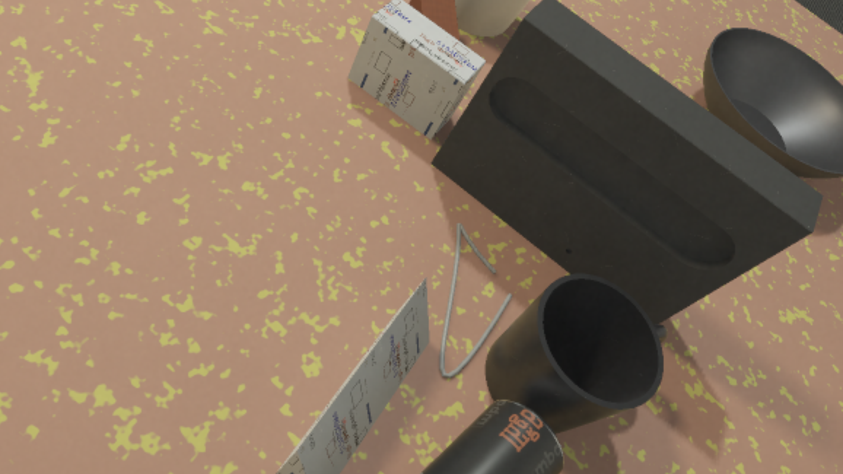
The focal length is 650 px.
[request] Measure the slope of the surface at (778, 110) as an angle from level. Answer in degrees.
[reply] 39
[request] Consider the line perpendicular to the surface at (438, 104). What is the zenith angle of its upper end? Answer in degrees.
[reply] 90
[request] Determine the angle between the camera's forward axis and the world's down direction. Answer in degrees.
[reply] 38
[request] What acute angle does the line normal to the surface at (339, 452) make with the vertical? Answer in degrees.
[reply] 63
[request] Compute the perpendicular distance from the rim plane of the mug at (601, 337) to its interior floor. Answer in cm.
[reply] 7.6
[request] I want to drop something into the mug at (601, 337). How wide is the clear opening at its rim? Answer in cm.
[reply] 7.5
